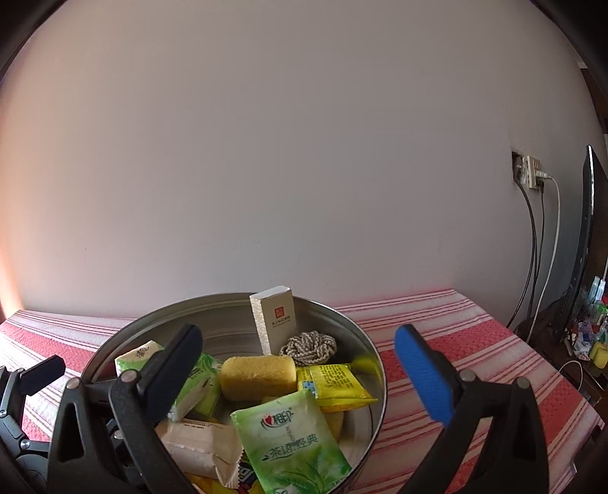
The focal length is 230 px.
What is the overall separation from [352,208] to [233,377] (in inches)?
10.15

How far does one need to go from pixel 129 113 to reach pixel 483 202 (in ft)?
2.07

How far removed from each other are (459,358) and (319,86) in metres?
0.39

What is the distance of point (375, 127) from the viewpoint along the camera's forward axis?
0.28m

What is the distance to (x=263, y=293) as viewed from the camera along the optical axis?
266 mm

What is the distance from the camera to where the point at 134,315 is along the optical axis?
0.34 meters

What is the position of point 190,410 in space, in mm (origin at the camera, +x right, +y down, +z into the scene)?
(-84, 119, 142)

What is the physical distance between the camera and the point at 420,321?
292mm

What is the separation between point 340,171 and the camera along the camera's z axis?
298 millimetres

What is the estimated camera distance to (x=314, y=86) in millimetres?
256

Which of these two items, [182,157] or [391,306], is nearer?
[182,157]

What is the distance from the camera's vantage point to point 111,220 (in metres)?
0.28

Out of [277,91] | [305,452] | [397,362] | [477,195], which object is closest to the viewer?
[305,452]

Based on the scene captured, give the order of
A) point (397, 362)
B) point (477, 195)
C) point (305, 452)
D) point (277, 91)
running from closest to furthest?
1. point (305, 452)
2. point (397, 362)
3. point (277, 91)
4. point (477, 195)

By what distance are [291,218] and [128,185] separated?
10.09 inches

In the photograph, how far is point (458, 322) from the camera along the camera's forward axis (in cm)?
26.9

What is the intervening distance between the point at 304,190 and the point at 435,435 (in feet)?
1.03

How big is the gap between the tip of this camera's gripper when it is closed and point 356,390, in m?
0.08

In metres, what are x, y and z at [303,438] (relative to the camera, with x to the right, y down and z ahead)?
(0.004, 0.102, 0.104)

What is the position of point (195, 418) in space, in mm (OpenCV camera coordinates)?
(-79, 124, 139)

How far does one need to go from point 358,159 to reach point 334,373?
268 mm

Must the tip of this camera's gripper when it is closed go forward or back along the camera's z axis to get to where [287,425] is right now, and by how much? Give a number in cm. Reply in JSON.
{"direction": "back", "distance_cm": 1.9}

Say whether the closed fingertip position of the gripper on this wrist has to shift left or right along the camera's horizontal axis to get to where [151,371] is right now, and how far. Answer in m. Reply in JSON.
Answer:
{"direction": "left", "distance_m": 0.053}

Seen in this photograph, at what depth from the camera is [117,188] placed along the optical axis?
0.27 metres

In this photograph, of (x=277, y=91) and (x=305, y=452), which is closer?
(x=305, y=452)

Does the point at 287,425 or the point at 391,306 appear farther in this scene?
the point at 391,306

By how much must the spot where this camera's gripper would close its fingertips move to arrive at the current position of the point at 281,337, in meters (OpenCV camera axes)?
(-0.019, 0.054, 0.133)
